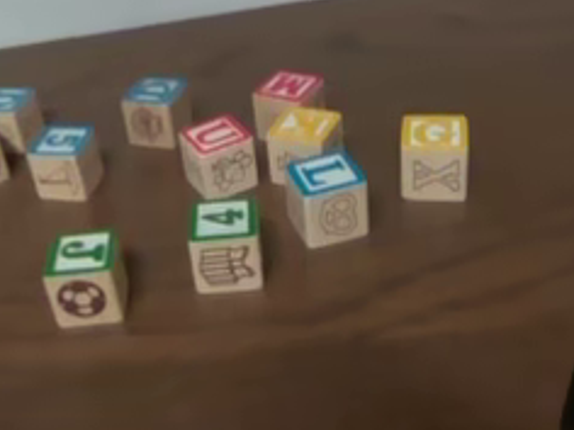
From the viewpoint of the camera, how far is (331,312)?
13.63 inches

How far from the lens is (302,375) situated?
0.32 metres

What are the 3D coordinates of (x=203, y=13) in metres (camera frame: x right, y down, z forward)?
(-0.067, -0.159, 0.612)

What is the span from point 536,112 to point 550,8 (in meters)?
0.14

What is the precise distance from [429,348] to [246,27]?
0.33 m

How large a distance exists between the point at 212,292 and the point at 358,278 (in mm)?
65

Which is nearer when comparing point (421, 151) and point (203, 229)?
point (203, 229)

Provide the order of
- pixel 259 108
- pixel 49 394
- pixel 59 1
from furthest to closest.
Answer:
1. pixel 59 1
2. pixel 259 108
3. pixel 49 394

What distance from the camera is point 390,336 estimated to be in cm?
33.3

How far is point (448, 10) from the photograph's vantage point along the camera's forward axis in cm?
57.7

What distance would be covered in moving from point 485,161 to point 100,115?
0.23 m

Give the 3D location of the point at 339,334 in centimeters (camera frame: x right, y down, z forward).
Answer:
(2.0, 4.8, 33.6)

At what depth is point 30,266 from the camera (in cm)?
38.1

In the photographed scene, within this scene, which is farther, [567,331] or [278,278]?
[278,278]

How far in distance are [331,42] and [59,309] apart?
0.971 feet

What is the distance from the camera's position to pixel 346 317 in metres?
0.34

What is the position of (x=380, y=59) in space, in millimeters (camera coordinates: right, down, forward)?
(59, -102, 524)

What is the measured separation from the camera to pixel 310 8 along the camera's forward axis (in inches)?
23.71

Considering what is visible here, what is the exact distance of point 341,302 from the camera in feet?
1.15

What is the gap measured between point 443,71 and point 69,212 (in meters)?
0.25

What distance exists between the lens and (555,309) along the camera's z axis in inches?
13.37

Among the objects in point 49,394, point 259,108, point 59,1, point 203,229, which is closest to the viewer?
point 49,394

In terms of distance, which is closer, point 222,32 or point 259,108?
point 259,108
